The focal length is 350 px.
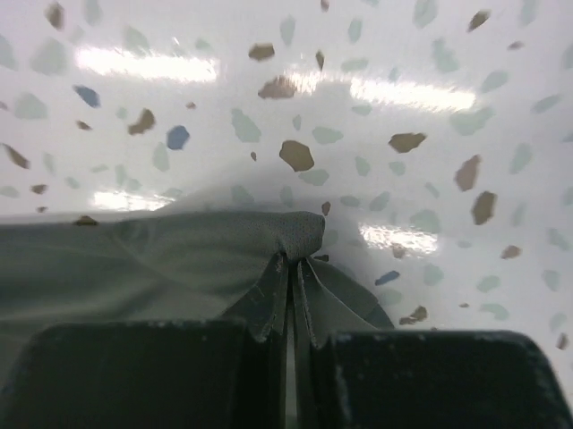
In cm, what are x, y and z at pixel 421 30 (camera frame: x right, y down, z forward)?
(6.5, -9.7, 17.9)

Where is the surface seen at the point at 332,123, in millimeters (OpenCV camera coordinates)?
(22, -54, 197)

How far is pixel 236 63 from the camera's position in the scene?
19.1 centimetres

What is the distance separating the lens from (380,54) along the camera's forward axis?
0.184 m

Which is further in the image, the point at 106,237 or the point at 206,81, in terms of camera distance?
the point at 106,237

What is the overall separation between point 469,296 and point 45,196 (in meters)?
0.280

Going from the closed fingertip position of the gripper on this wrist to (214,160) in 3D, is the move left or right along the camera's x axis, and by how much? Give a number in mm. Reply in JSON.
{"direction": "left", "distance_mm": 46}

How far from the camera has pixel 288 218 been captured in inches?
7.52

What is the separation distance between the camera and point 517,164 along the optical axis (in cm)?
19.5

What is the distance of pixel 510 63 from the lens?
0.180 m

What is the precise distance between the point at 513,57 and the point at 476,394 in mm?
204

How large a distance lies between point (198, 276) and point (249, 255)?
1.54 inches

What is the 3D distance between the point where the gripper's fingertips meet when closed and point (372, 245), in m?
0.084

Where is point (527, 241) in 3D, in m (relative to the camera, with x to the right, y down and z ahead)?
(0.139, 0.013, 0.207)

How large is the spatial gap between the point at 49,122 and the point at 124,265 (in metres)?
0.098

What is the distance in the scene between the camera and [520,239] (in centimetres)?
20.8

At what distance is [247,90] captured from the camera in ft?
0.641

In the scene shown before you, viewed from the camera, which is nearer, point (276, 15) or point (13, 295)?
point (276, 15)

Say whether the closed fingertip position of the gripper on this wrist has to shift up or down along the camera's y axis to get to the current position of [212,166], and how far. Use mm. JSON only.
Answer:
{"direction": "up", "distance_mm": 50}

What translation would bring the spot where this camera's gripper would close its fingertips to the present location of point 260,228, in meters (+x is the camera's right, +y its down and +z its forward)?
(-0.016, -0.013, 0.043)

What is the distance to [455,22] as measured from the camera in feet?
0.579

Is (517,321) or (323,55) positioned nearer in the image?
(323,55)

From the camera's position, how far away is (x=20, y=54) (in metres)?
0.200

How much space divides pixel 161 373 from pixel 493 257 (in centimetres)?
22.5

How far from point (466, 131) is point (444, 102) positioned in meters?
0.020
